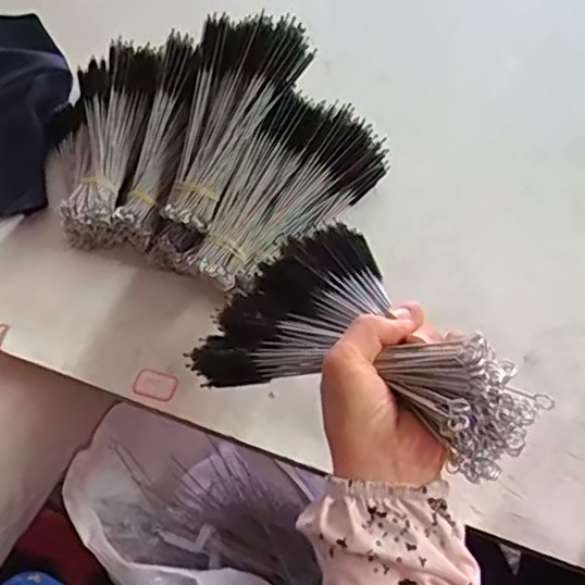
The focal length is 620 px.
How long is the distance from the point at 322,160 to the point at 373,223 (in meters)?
0.132

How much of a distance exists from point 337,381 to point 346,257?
0.116 metres

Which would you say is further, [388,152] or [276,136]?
[388,152]

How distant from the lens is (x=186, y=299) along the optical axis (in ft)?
1.988

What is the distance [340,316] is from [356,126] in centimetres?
24.5

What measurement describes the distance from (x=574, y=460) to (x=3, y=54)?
0.808m

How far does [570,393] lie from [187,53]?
445mm

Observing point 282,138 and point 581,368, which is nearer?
point 581,368

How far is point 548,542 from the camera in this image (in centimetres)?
44.5

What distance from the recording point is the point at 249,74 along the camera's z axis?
0.549 metres

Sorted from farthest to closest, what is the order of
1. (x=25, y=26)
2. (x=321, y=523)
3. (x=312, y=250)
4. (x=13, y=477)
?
(x=25, y=26)
(x=13, y=477)
(x=312, y=250)
(x=321, y=523)

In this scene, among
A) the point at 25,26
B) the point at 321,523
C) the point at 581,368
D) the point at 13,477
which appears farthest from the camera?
the point at 25,26

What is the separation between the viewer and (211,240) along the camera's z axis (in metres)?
0.528

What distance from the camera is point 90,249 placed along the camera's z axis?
0.630 m

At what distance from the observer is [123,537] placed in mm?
698

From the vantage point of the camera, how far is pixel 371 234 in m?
0.685

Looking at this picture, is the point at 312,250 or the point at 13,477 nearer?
the point at 312,250

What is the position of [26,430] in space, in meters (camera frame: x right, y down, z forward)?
(-0.267, 0.138, 0.629)

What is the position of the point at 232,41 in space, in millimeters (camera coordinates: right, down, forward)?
(-55, -228, 568)

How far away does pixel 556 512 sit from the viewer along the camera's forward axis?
454 millimetres

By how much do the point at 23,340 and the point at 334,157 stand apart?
0.333m

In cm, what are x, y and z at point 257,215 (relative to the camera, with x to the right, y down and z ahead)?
(-3.2, -6.8, 55.7)

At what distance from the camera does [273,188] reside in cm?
56.2
